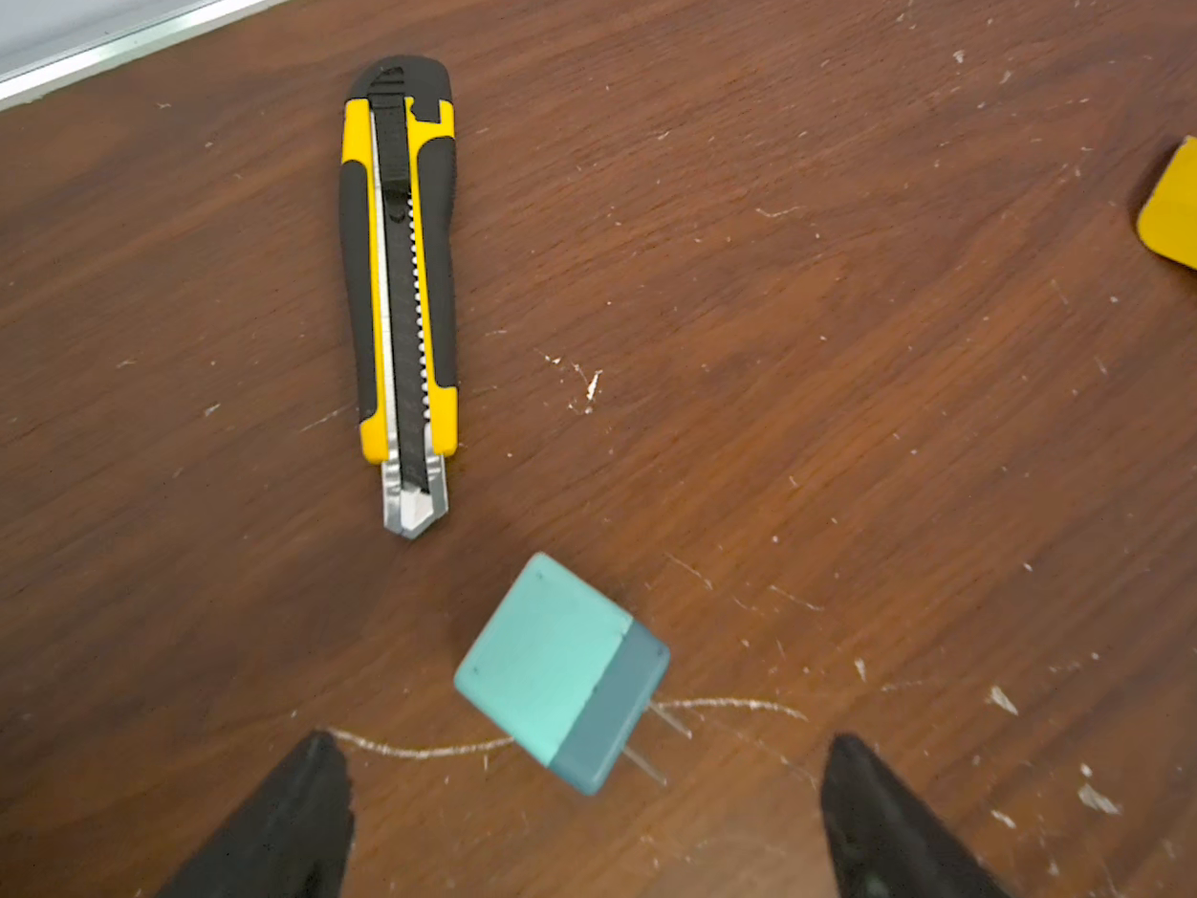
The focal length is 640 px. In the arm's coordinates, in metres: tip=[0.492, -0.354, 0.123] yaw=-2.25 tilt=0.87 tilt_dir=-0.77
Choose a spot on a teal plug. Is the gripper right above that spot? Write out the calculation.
Teal plug: pixel (552, 668)
Where the gripper would land: (544, 713)
Offset right in the picture: about 0.002 m
Offset up in the picture: about 0.010 m
Picture right, in the arm's axes = (cos(yaw), sin(yaw)) = (cos(-2.25), sin(-2.25)) = (-0.628, -0.778)
Picture up, in the arm's axes = (-sin(yaw), cos(yaw)) = (0.778, -0.628)
Move = offset right * picture right + offset up * picture up = 0.002 * (-0.628, -0.778) + 0.010 * (0.778, -0.628) = (0.007, -0.008) m
Goal = tip + move = (0.492, -0.354) + (0.007, -0.008) = (0.499, -0.362) m
Length of the move = sqrt(0.007^2 + (-0.008)^2) = 0.011 m
Lined up (within 0.02 m)? 0.011 < 0.02, so yes
